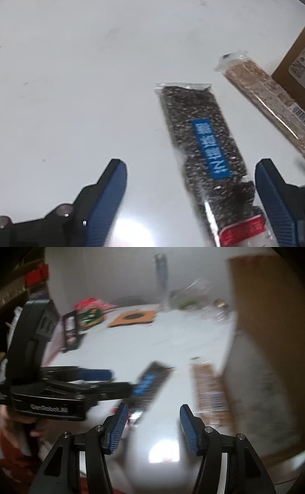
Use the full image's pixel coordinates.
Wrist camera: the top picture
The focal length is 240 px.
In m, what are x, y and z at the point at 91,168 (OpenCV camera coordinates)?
(-0.036, 0.027, 0.137)

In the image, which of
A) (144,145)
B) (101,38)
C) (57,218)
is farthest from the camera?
(101,38)

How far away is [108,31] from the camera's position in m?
0.22

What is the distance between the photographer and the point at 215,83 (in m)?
0.20

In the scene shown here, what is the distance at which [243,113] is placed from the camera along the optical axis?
0.620 ft

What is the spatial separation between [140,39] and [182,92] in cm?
7.7

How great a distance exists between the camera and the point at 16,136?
0.14 metres

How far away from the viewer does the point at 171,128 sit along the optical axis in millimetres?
166

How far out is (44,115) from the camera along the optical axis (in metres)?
0.15

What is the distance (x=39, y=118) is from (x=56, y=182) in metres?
0.05

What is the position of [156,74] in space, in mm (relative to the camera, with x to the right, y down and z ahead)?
(3, -41, 195)

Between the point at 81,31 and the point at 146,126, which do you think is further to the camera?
the point at 81,31

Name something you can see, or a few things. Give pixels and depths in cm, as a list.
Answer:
- white round table (36, 90): 16.0 cm

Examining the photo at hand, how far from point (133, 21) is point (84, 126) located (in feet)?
0.46

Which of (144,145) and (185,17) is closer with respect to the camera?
(144,145)

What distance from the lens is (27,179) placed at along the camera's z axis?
123 mm

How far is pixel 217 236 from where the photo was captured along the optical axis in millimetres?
122

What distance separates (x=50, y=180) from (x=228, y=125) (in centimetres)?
13.2
